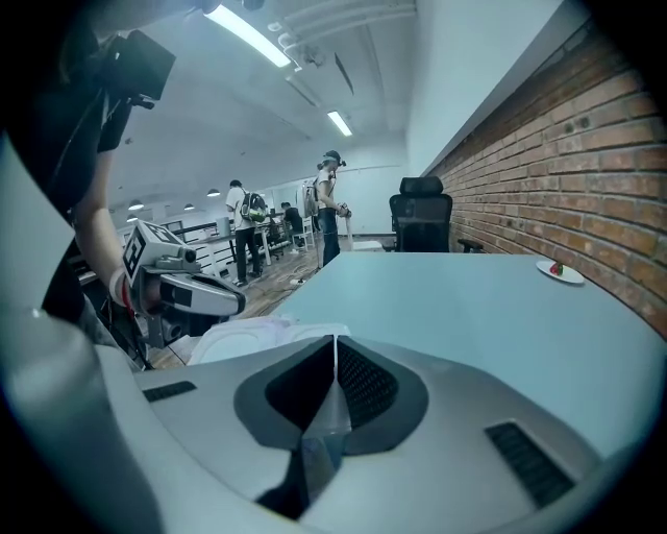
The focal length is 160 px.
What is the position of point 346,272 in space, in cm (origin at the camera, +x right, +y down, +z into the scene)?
(2.8, 2.6, 41.0)

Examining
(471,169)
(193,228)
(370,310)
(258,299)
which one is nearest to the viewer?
(370,310)

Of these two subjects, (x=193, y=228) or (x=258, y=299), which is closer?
(x=258, y=299)

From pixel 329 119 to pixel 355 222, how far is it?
122.85 inches

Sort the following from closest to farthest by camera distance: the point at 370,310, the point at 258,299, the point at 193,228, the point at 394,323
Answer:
the point at 394,323
the point at 370,310
the point at 258,299
the point at 193,228

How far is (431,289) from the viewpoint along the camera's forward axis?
0.29 m

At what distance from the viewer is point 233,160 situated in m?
4.29

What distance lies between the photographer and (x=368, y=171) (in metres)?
4.44

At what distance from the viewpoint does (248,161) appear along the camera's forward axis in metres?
4.58

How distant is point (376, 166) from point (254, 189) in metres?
4.18

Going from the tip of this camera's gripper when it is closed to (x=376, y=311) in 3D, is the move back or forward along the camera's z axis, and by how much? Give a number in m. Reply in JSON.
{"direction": "forward", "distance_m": 0.147}

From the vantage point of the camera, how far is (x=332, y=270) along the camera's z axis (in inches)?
16.98

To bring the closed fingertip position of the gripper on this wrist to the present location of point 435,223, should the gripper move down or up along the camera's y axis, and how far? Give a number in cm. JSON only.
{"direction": "up", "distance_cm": 36.7}

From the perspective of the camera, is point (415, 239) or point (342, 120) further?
point (342, 120)

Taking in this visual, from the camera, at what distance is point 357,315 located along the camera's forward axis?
0.812 ft

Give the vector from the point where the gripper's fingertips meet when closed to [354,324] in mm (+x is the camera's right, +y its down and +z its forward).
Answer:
(36, 41, 120)

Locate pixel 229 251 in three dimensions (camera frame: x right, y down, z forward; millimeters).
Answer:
(-2377, -241, 3144)

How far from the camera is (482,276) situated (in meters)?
0.29

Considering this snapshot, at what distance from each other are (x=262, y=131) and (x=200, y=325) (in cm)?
526.2

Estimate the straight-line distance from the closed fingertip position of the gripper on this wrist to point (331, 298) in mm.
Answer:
194

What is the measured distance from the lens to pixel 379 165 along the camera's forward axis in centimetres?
424.0

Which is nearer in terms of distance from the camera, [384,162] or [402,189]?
[402,189]

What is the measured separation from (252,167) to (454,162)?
19.315 feet

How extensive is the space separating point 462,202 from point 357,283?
4.558ft

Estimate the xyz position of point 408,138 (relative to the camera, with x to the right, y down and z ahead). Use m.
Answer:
(1.740, -3.003, 3.024)

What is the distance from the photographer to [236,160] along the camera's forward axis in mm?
4346

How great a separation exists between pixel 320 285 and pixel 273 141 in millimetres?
5717
